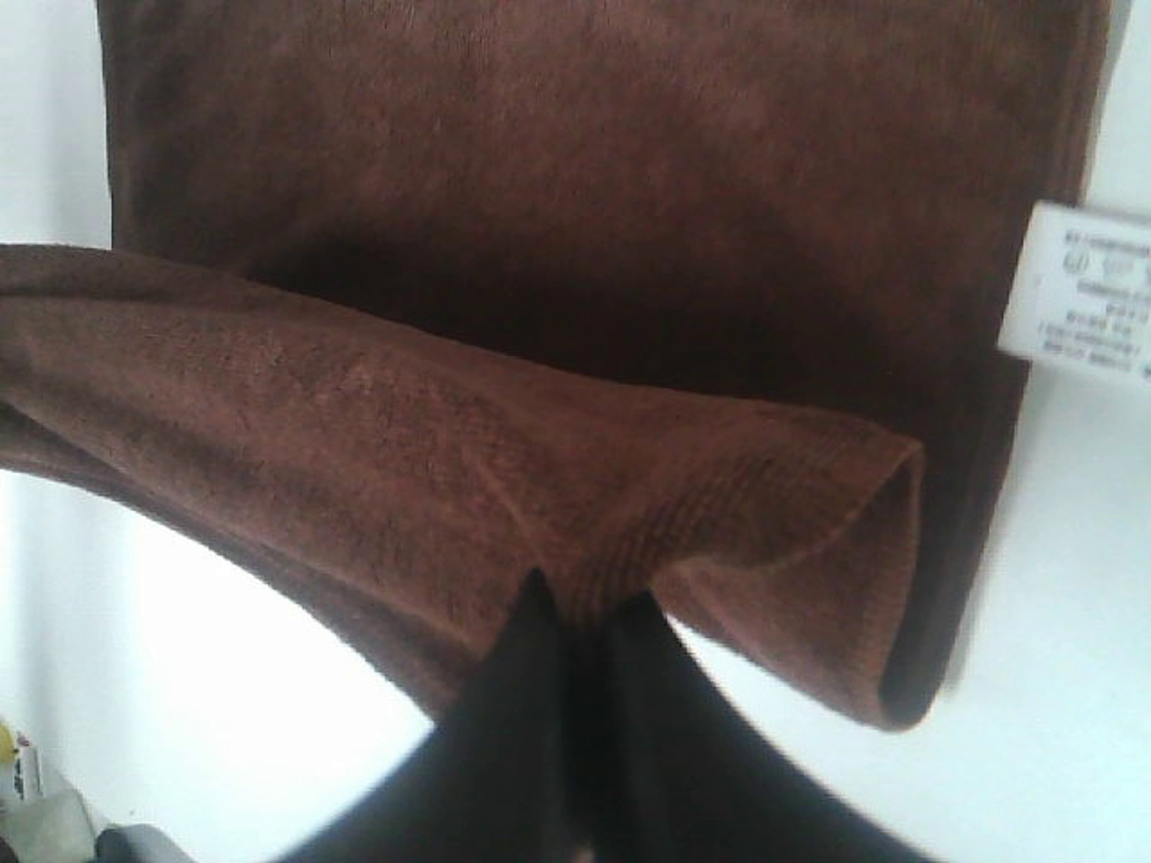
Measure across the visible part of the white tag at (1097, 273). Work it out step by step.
Actual size ~ 2.8 cm
Edges: (1072, 372), (1114, 210)
Size in pixels = sqrt((1114 - 1072)**2 + (372 - 210)**2) = 167 px
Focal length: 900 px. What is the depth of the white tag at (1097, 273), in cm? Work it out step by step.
Distance from the camera = focal length * actual size / size in pixels = 900 * 2.8 / 167 = 15.1 cm
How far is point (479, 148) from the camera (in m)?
0.228
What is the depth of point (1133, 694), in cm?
16.4
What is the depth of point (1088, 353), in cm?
15.8
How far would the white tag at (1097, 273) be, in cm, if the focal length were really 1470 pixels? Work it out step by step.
Distance from the camera = focal length * actual size / size in pixels = 1470 * 2.8 / 167 = 24.6 cm
